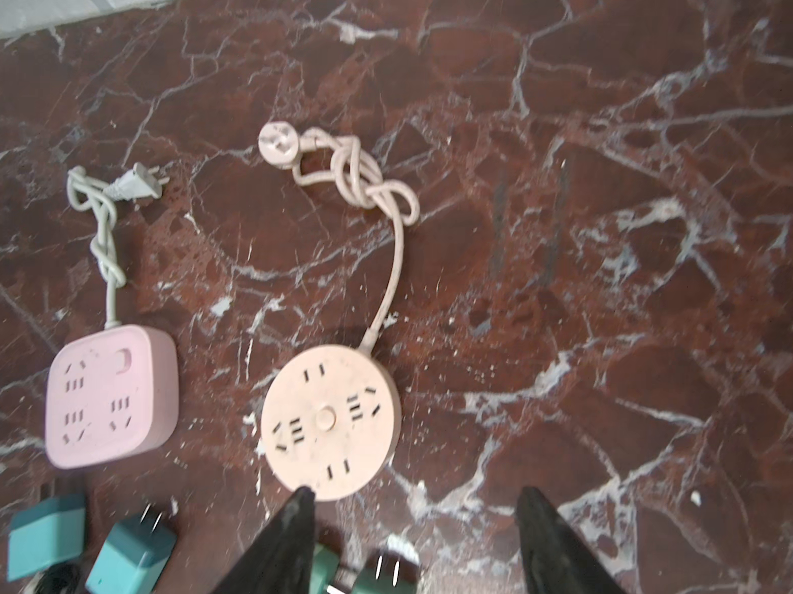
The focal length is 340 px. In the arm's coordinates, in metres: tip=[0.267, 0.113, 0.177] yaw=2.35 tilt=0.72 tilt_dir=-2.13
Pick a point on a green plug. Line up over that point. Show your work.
Green plug: at (383, 582)
Going straight down, the gripper lands at: (453, 431)
Offset right in the picture ≈ -0.051 m
Offset up in the picture ≈ -0.092 m
Picture right, in the arm's axes = (cos(yaw), sin(yaw)) = (cos(2.35), sin(2.35)) = (-0.703, 0.711)
Picture up, in the arm's axes = (-sin(yaw), cos(yaw)) = (-0.711, -0.703)
Move = offset right × picture right + offset up × picture up = -0.051 × (-0.703, 0.711) + (-0.092) × (-0.711, -0.703) = (0.101, 0.028) m
Target = tip + move = (0.267, 0.113) + (0.101, 0.028) = (0.368, 0.141) m
Length of the move = √(0.101² + 0.028²) = 0.105 m
Lined up already (within 0.02 m)? 0.105 ≥ 0.02, so no
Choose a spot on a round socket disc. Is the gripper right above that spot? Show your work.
Round socket disc: at (330, 426)
Going straight down, the gripper lands at: (453, 431)
Offset right in the picture ≈ -0.086 m
Offset up in the picture ≈ 0.006 m
Picture right, in the arm's axes = (cos(yaw), sin(yaw)) = (cos(2.35), sin(2.35)) = (-0.703, 0.711)
Picture up, in the arm's axes = (-sin(yaw), cos(yaw)) = (-0.711, -0.703)
Move = offset right × picture right + offset up × picture up = -0.086 × (-0.703, 0.711) + 0.006 × (-0.711, -0.703) = (0.056, -0.065) m
Target = tip + move = (0.267, 0.113) + (0.056, -0.065) = (0.323, 0.048) m
Length of the move = √(0.056² + (-0.065)²) = 0.086 m
Lined up (within 0.02 m)? 0.086 ≥ 0.02, so no
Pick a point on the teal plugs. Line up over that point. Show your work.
Teal plugs: at (129, 558)
Going straight down, the gripper lands at: (453, 431)
Offset right in the picture ≈ -0.236 m
Offset up in the picture ≈ -0.081 m
Picture right, in the arm's axes = (cos(yaw), sin(yaw)) = (cos(2.35), sin(2.35)) = (-0.703, 0.711)
Picture up, in the arm's axes = (-sin(yaw), cos(yaw)) = (-0.711, -0.703)
Move = offset right × picture right + offset up × picture up = -0.236 × (-0.703, 0.711) + (-0.081) × (-0.711, -0.703) = (0.223, -0.111) m
Target = tip + move = (0.267, 0.113) + (0.223, -0.111) = (0.490, 0.002) m
Length of the move = √(0.223² + (-0.111)²) = 0.249 m
Lined up already (within 0.02 m)? 0.249 ≥ 0.02, so no
